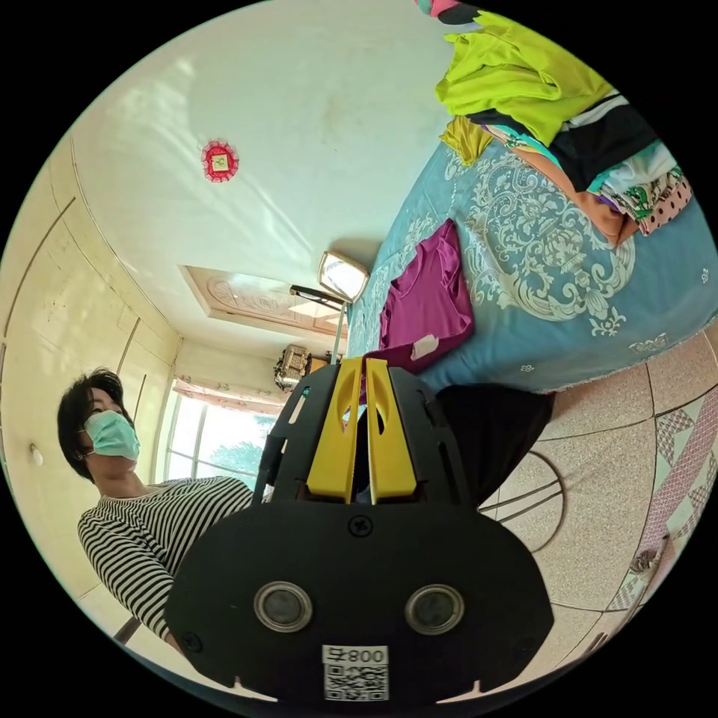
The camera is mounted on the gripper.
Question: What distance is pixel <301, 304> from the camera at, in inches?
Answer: 81.6 inches

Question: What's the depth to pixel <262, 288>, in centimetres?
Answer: 184.9 centimetres

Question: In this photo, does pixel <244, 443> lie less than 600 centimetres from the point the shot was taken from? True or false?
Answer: true

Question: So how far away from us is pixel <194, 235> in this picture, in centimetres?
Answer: 110.4 centimetres

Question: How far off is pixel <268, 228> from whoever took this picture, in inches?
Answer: 44.1 inches

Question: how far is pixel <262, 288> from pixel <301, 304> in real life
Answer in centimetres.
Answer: 42.7 centimetres

